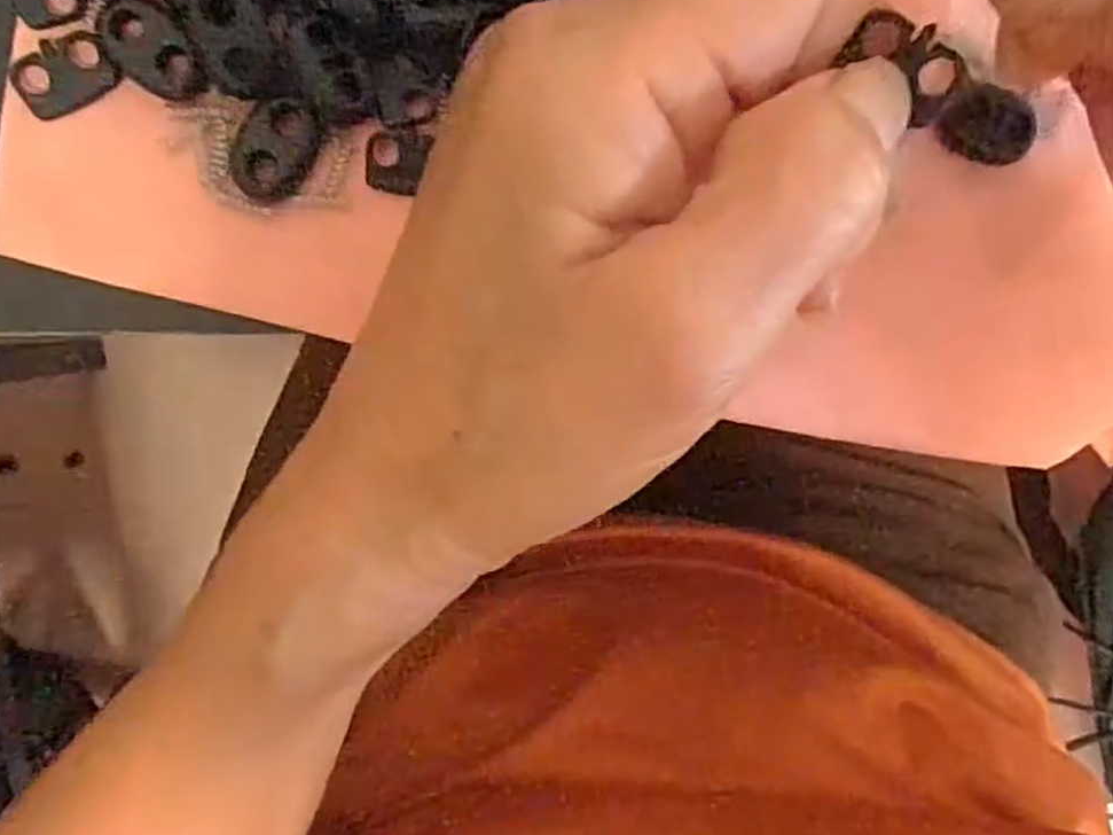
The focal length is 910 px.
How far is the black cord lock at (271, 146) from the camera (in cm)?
18.0
